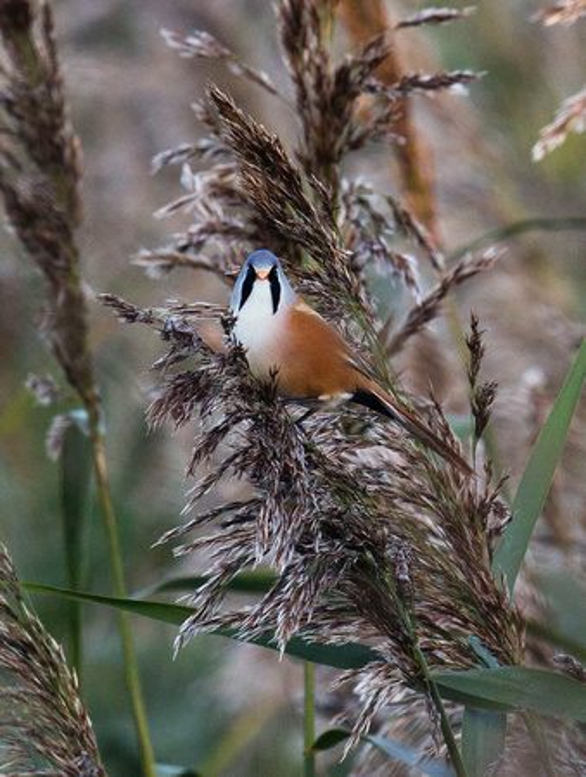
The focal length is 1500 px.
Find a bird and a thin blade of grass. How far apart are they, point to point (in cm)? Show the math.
Bird: pixel (310, 351), depth ~ 69.8 cm
Thin blade of grass: pixel (182, 612), depth ~ 67.8 cm
Gap across the image ~ 13.2 cm
Depth gap = 69.8 - 67.8 = 2.0 cm
Distance = sqrt(gap across the image**2 + depth gap**2) = sqrt(13.2**2 + 2.0**2) = 13.4 cm
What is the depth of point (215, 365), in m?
0.65
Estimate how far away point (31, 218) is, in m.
0.89
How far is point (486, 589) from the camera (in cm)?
66.5
